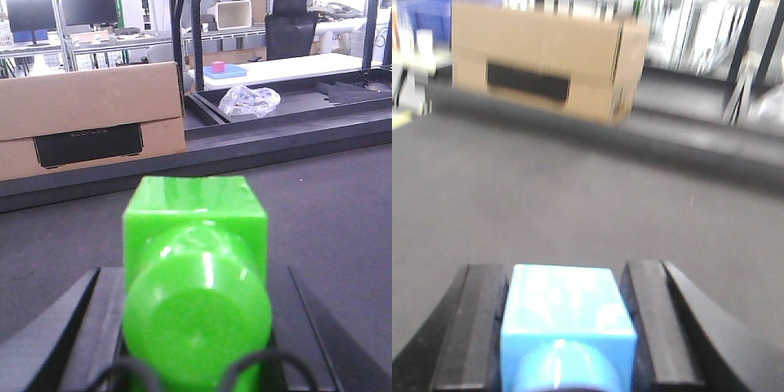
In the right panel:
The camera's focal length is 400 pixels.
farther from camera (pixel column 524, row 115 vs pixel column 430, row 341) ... pixel column 524, row 115
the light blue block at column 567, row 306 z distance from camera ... 9.2 centimetres
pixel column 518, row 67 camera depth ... 106.7 centimetres
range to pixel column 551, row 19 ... 97.3 centimetres
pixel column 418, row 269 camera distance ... 63.7 centimetres
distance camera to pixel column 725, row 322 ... 8.5 centimetres
